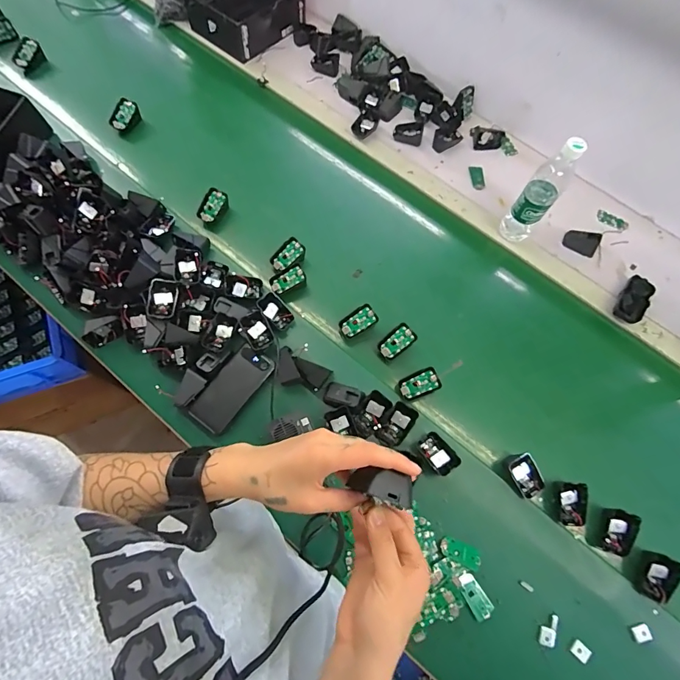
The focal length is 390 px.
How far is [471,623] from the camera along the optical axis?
59.8 centimetres

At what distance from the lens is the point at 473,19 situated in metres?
0.854

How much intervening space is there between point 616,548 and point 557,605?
0.430ft

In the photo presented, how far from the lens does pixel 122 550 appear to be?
0.251 metres

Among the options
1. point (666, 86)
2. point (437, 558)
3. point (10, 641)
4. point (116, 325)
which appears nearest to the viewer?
point (10, 641)

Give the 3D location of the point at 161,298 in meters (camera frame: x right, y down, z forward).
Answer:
(-0.318, -0.074, 0.701)

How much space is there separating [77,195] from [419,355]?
2.315 feet

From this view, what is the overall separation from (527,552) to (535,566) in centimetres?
2.1

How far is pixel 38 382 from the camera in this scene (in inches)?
37.97

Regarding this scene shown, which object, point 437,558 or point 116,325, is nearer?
point 437,558

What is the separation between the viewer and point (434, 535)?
627mm

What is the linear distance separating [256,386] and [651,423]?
2.471ft

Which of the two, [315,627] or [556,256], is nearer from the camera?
[315,627]

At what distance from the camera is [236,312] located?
0.720 meters

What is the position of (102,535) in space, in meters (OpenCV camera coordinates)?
(-0.153, 0.126, 0.254)

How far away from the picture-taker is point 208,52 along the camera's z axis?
40.21 inches

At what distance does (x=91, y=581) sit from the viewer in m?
0.224

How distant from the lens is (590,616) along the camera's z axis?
0.604 m

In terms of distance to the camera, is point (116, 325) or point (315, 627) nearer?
point (315, 627)

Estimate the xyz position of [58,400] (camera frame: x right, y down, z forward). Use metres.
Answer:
(-0.823, 0.177, 1.149)

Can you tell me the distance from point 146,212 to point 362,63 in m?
0.651

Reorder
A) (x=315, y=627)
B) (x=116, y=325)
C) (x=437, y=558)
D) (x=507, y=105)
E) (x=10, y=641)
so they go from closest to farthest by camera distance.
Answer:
(x=10, y=641), (x=315, y=627), (x=437, y=558), (x=116, y=325), (x=507, y=105)

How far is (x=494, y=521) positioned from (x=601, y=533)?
0.174 metres
